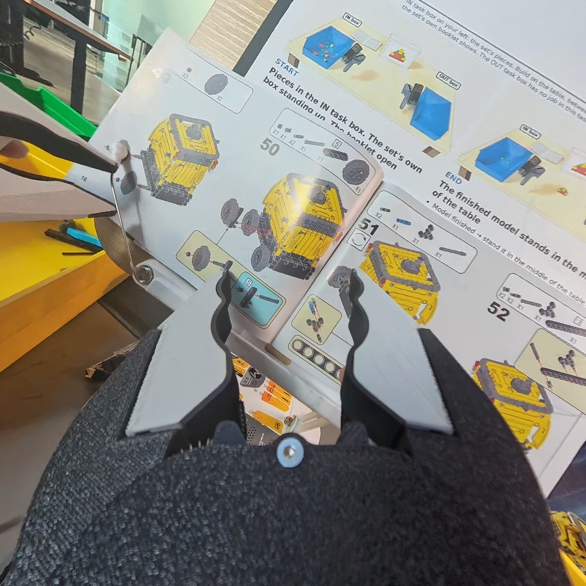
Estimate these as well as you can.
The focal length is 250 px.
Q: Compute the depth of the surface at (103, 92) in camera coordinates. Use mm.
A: 3784 mm
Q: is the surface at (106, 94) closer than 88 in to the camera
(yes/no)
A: No
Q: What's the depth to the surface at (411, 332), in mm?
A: 88 mm
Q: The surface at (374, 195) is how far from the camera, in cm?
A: 14.9 cm
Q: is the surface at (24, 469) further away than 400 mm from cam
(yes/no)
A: No
